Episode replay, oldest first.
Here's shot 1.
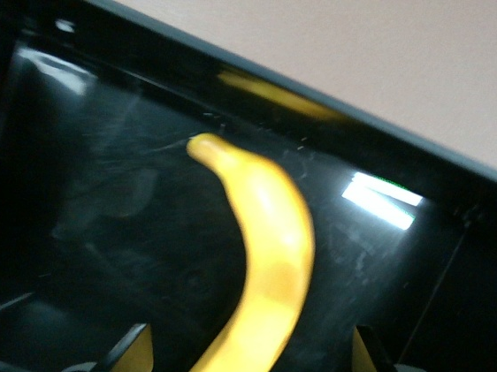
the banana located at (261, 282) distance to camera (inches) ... 7
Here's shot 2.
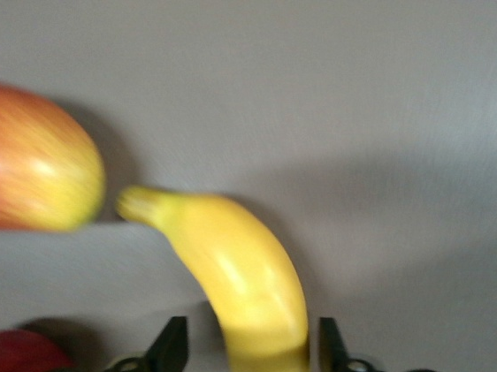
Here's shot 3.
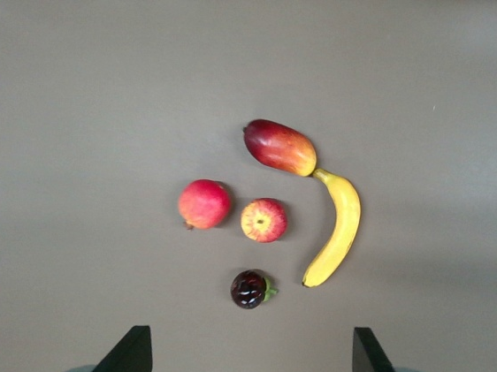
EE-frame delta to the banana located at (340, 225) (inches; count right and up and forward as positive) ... (4, 1, 14)
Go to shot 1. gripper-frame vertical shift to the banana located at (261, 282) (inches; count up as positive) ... 1
